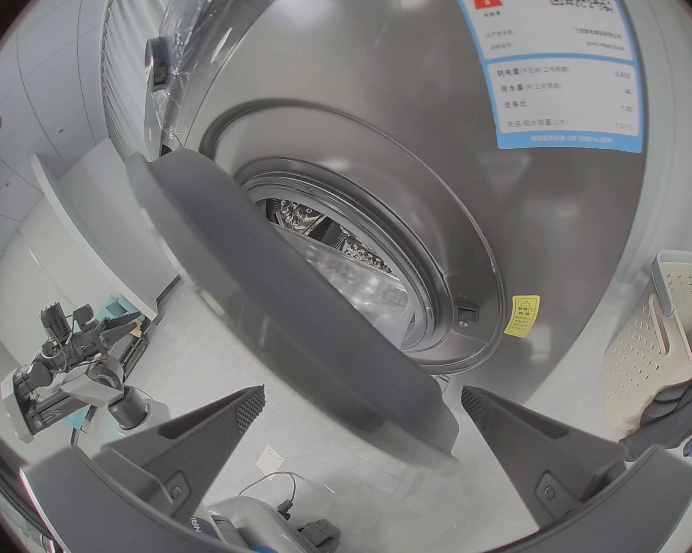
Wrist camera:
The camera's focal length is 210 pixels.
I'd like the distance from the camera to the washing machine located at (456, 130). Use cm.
Its depth is about 7.4 cm.
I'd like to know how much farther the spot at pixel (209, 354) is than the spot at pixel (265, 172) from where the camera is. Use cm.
By about 99.3 cm.
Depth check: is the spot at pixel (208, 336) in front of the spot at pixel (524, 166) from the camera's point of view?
no
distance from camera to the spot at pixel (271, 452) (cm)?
Close to 58.2 cm.
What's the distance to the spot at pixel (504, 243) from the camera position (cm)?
9.8 cm from the camera.
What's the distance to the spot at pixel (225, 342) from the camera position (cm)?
Roughly 116.2 cm.
